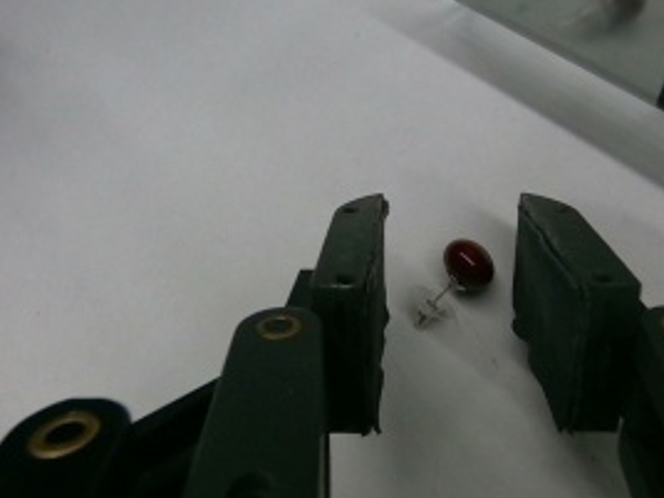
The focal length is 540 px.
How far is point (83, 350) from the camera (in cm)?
12.8
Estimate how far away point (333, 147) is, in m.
0.137
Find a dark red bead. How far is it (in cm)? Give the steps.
Position in the image: (467, 258)
Endpoints: (449, 244), (487, 283)
Size in the image = sqrt((487 - 449)^2 + (283 - 244)^2) = 54 px
Actual size ≈ 1.1 cm
Depth = focal length * actual size / size in the image = 540 * 1.1 / 54 = 11.0 cm
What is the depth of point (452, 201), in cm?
12.4
